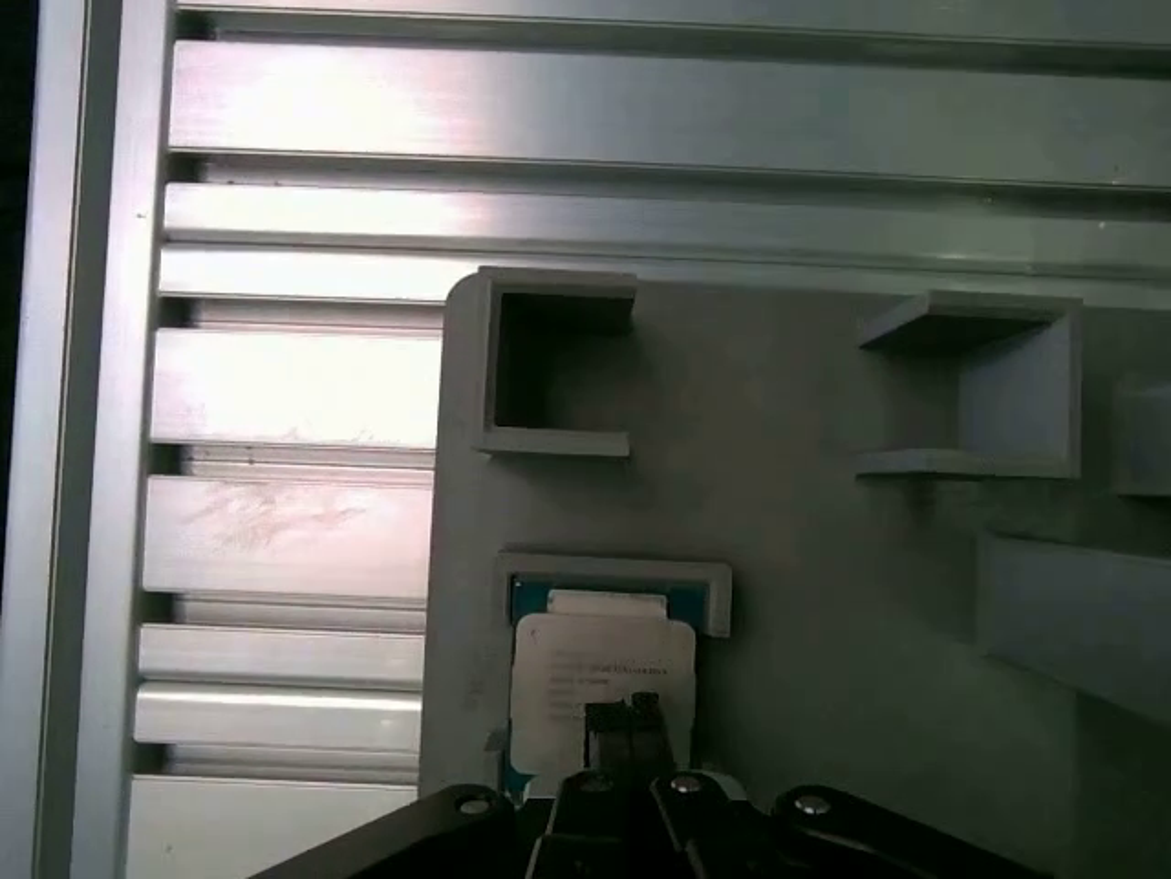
> Keeping the camera still, which direction would the grey moulded fixture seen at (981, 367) have to move to be centred left-to-right in the image? Answer left or right.
Left.
> Is it left or right that the gray fixture plate seen at (851, 678) needs to move in order to be horizontally centred in the image?
Left.
> From what you can see on screen, is the grey moulded fixture up or down from the gray fixture plate seen at (851, 678)?
Up.
> Is the grey moulded fixture too wide for fingers limited to a 0.1 meters opening? (yes/no)
No.
